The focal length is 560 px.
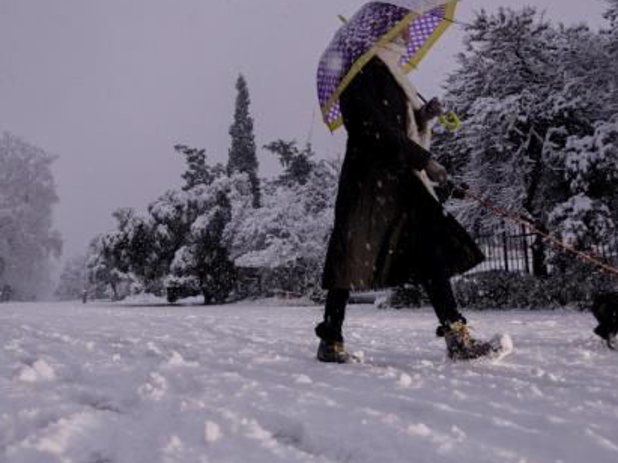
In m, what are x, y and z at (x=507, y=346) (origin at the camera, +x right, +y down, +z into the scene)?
(1.07, 0.63, 3.18)

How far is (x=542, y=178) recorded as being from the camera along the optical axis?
40.8 feet

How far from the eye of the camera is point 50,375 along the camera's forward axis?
273cm

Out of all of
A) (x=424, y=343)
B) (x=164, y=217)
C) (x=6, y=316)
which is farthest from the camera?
(x=164, y=217)

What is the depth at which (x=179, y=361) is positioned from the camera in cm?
329

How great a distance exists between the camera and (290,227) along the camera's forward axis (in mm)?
16702

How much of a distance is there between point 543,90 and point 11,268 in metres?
33.5

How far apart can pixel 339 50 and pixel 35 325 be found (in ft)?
17.2

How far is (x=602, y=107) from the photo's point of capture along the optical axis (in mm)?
11876

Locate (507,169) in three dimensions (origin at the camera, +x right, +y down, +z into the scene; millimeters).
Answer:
(4134, -1328, 12239)

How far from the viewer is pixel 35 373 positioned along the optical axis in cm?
264

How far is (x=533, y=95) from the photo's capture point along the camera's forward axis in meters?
11.6

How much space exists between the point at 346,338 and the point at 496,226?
8.62 m

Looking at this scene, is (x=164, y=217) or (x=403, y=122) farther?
(x=164, y=217)

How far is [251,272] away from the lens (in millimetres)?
18851

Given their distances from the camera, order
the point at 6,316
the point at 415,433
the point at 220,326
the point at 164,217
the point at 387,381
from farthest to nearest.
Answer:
the point at 164,217
the point at 6,316
the point at 220,326
the point at 387,381
the point at 415,433

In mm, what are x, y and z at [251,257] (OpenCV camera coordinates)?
(-1752, 779, 16459)

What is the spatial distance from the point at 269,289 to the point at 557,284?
10.0 m

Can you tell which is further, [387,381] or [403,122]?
[403,122]

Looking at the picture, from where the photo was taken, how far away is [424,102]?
3.85 meters

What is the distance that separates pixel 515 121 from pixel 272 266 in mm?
7780

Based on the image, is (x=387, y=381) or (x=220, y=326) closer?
(x=387, y=381)

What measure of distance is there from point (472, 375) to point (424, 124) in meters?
1.69
